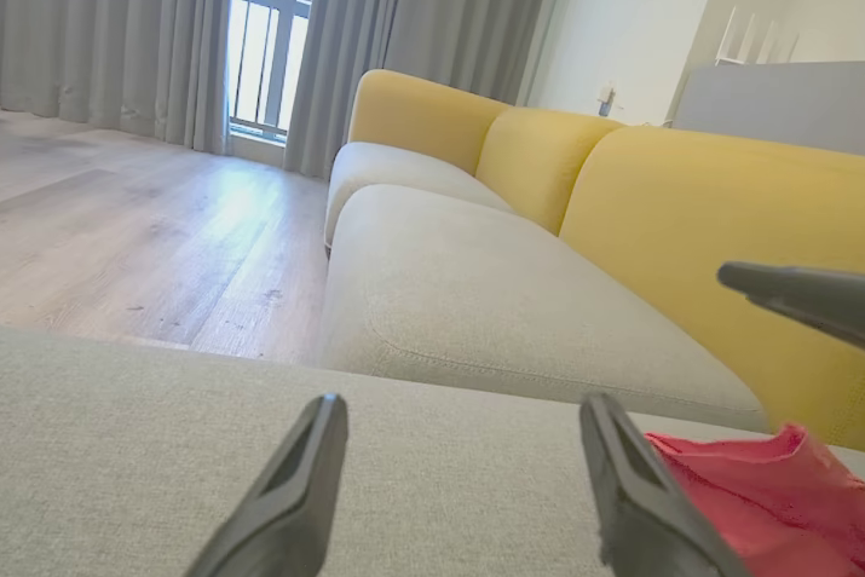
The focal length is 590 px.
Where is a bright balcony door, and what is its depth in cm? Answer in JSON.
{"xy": [266, 26], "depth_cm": 336.4}
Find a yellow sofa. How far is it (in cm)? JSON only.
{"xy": [773, 205], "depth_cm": 91.4}
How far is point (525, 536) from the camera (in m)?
0.305
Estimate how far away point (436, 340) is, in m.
0.659
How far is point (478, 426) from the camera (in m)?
0.413
